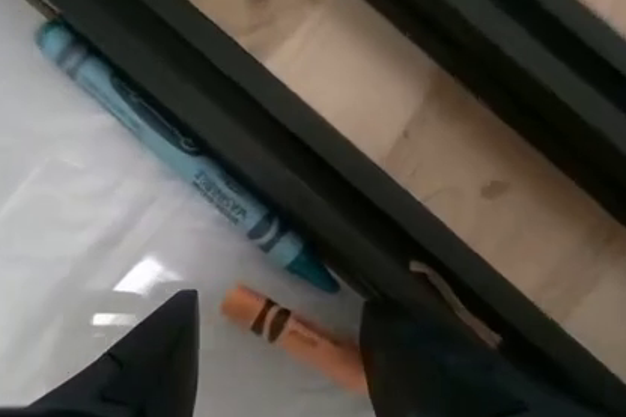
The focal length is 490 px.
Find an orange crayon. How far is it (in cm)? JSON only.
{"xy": [273, 322], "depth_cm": 11.7}
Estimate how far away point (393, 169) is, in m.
0.121
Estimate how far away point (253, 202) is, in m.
0.117
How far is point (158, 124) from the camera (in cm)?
11.7
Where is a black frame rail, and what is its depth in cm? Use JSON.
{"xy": [497, 21], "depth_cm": 10.6}
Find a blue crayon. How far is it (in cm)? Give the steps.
Pixel: (62, 45)
Opposite edges: (43, 27), (334, 291)
Size in the image = sqrt((334 - 43)^2 + (291 - 27)^2) = 393 px
True size ≈ 9.5 cm
Depth = focal length * true size / size in the image = 490 * 9.5 / 393 = 11.8 cm
